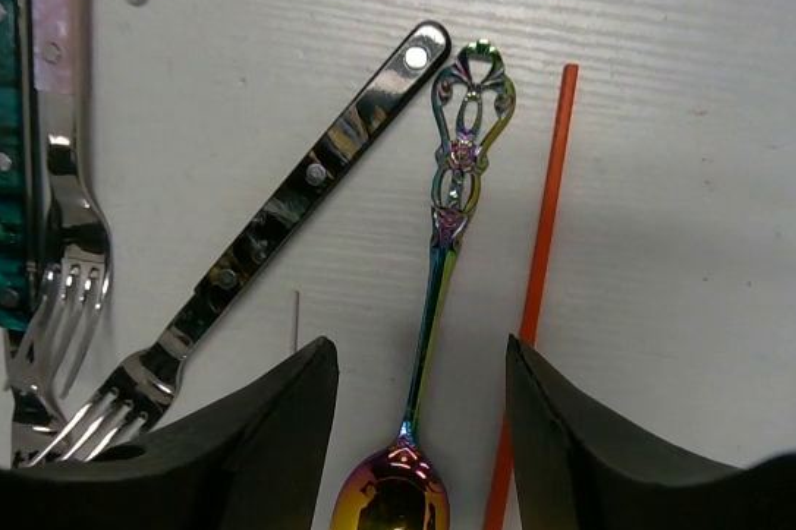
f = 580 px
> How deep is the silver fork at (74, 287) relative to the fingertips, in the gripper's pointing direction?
4.7 centimetres
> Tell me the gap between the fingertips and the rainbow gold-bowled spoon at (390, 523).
7.5 centimetres
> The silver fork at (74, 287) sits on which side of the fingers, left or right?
left
